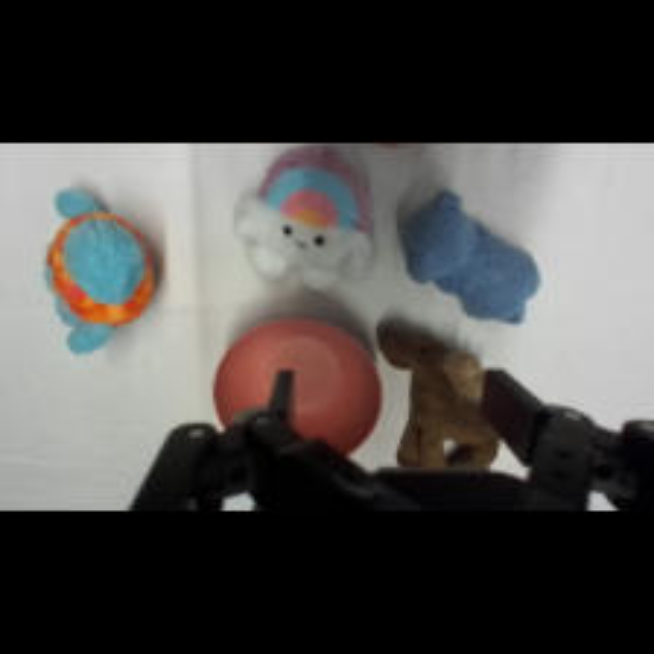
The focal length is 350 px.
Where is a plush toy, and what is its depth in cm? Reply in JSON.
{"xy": [97, 270], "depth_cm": 30.0}
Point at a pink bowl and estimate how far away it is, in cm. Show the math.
Pixel: (337, 383)
Edges: (223, 362), (382, 400)
Size in the image = √((382 − 223)² + (400 − 362)²) = 163 px
True size ≈ 17.9 cm
Distance from the camera = focal length × true size / size in the image = 350 × 17.9 / 163 = 38.4 cm
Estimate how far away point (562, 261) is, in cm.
38.2
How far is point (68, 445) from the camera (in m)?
0.472
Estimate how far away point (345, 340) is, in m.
0.385
